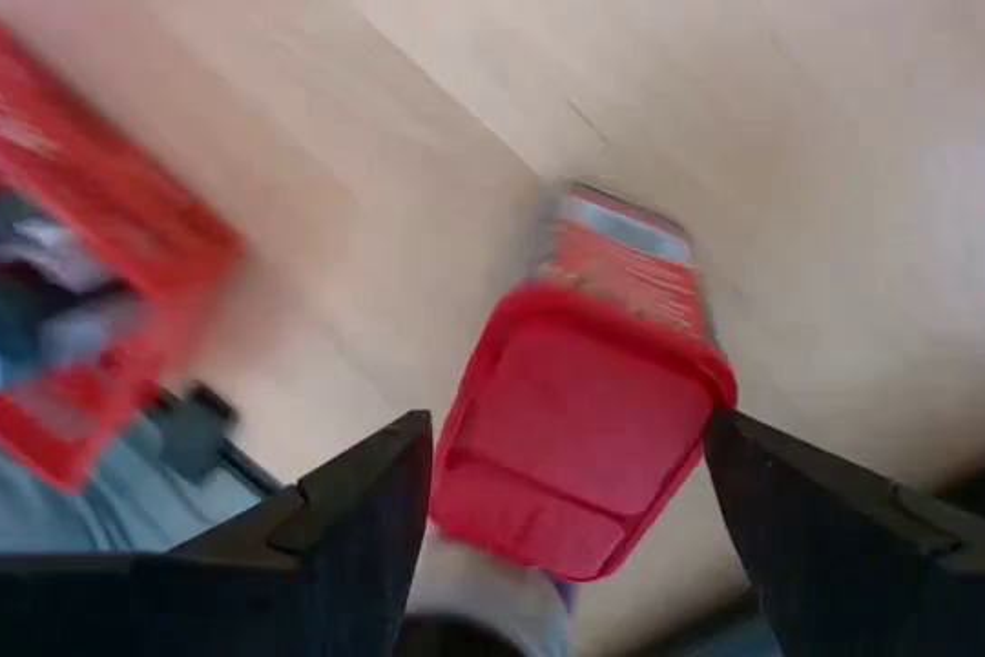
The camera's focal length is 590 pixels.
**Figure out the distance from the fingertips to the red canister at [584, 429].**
approximately 0.3 cm

